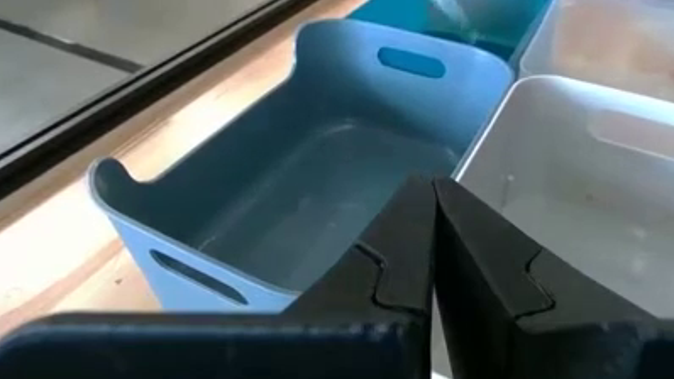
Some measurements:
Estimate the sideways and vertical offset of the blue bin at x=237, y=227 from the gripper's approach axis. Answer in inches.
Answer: The alignment correction needed for the blue bin at x=237, y=227 in the tool frame is 3.6 inches to the left and 4.3 inches down.
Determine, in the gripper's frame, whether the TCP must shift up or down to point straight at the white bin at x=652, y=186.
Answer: For pointing at the white bin at x=652, y=186, the required vertical shift in the gripper's own frame is down.
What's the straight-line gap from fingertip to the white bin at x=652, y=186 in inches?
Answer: The distance separating the white bin at x=652, y=186 from the fingertips is 9.3 inches.
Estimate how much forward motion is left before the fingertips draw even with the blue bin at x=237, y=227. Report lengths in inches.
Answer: In the pointing direction, the distance still to close between the jaws and the blue bin at x=237, y=227 is 6.8 inches.
